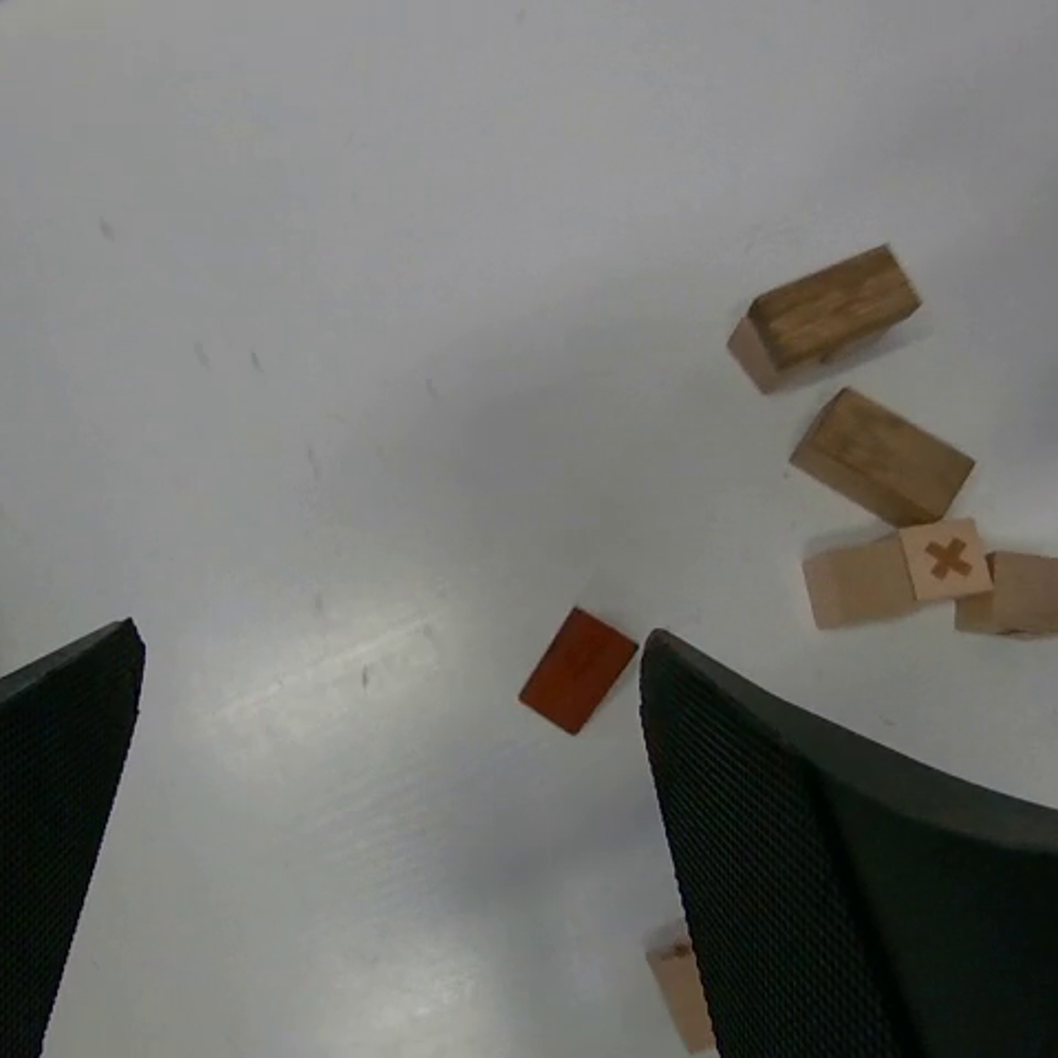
Someone named the side of the reddish-brown block located at (587, 655) that the longer block located at (860, 450) is on and got it wrong. Which side did they name, left or right? Answer in JSON.
Answer:
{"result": "left"}
Should a rope on the plain light-tan cube located at (1028, 605) be pulled leftwards to centre it in the frame? Answer in JSON.
Answer:
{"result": "yes"}
Printing this photo line by line beginning at the top, would the reddish-brown block located at (587, 655) start printing later than the longer block located at (860, 450)? Answer in JSON.
Answer:
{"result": "yes"}
If the arms must not cross, with one working from the image's left and the other from its right, which object goes to the left arm, the longer block located at (860, 450) or the reddish-brown block located at (587, 655)? Answer in JSON.
Answer:
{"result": "the reddish-brown block"}
